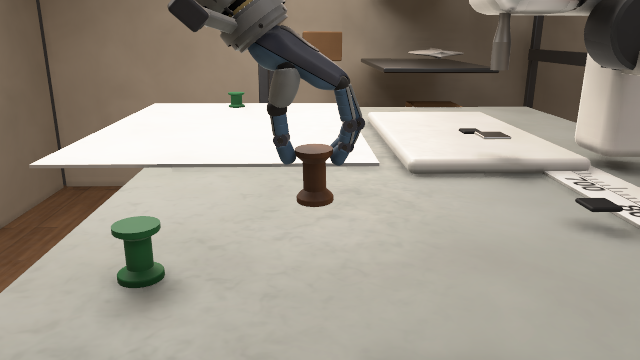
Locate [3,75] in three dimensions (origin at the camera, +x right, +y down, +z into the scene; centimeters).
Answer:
(-174.5, -57.6, 273.2)

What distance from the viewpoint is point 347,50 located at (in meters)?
3.26

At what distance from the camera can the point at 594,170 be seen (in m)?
1.07

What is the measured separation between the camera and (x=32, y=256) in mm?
2369

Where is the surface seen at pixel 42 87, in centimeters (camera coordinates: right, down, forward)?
(-176.2, -58.7, 314.6)

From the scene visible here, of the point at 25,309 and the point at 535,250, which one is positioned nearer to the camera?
the point at 25,309

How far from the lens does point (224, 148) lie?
49.61 inches

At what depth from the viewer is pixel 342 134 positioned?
45.4 centimetres

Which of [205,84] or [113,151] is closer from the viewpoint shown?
[113,151]

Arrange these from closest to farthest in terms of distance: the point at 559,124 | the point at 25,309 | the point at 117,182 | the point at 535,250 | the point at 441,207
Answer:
the point at 25,309 → the point at 535,250 → the point at 441,207 → the point at 559,124 → the point at 117,182

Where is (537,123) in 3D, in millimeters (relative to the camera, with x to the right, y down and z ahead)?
(739, -192, 1684)

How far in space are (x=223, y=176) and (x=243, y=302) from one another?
1.711ft

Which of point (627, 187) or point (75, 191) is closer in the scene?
point (627, 187)

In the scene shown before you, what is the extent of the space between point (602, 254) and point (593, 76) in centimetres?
58.3

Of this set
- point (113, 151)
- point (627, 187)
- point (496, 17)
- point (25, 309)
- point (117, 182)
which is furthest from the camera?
point (117, 182)

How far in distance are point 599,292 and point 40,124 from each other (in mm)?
3321

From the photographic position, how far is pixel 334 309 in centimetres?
54.3

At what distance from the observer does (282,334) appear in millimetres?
498

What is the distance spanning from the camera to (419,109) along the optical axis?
198.1 cm

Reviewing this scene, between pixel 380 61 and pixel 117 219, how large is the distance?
2308mm

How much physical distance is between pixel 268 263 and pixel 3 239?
2479 millimetres

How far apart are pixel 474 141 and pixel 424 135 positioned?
5.16 inches

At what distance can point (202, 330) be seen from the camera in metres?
0.50
